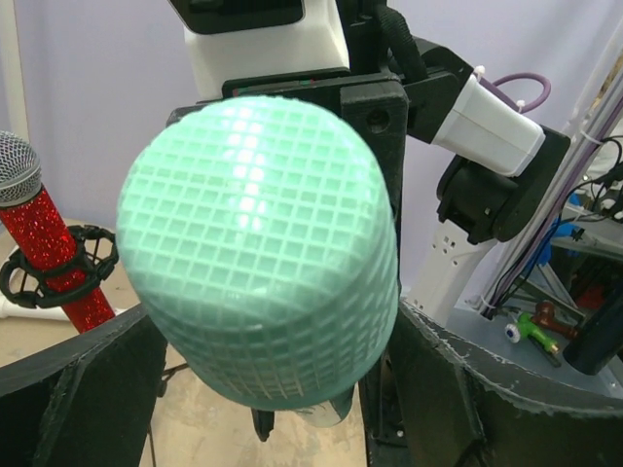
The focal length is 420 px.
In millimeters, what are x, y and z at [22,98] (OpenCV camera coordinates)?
(-448, -209, 632)

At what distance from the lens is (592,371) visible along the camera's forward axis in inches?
33.16

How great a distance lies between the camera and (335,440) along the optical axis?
0.602 meters

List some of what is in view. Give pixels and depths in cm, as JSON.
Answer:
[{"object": "red glitter microphone", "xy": [43, 238], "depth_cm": 33.2}]

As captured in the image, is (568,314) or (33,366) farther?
(568,314)

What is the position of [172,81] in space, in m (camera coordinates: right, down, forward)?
(-0.247, -0.271, 0.737)

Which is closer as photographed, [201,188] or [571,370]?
[201,188]

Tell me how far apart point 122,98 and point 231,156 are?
32.07 inches

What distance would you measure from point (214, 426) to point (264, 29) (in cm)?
55.7

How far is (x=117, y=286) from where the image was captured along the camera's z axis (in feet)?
2.422

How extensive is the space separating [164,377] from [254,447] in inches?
6.53

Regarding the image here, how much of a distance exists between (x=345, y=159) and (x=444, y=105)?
0.757 ft

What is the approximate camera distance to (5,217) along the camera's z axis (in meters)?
0.308

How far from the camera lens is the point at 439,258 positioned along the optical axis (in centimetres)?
54.4

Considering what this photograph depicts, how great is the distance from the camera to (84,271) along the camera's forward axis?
37.0 centimetres

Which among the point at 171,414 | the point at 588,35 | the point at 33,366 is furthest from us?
the point at 588,35

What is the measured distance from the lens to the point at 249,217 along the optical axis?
0.168 feet

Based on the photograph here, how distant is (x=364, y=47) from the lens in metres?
0.232
